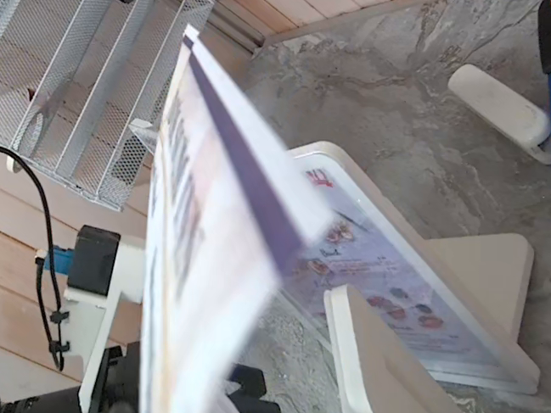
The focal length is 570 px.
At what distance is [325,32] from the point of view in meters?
0.82

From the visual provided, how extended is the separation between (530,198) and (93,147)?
0.52 m

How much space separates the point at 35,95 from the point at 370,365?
594mm

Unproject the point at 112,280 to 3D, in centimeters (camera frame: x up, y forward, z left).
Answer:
(-3.9, 31.9, 9.4)

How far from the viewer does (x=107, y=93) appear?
766 millimetres

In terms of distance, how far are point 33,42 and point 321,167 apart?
52.4 cm

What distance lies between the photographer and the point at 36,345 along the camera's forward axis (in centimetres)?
84.4

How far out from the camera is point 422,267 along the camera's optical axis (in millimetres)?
391

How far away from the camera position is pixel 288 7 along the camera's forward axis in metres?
0.88

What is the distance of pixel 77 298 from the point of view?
1.043 feet

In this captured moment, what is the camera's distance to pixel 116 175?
77.4cm

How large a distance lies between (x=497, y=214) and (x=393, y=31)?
274 mm

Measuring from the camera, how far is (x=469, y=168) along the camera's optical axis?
55.8cm

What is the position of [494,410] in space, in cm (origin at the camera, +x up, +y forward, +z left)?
(-12.7, 46.8, -14.3)

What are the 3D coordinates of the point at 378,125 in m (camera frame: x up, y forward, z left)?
(0.089, 0.669, -0.106)

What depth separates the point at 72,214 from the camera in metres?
0.84
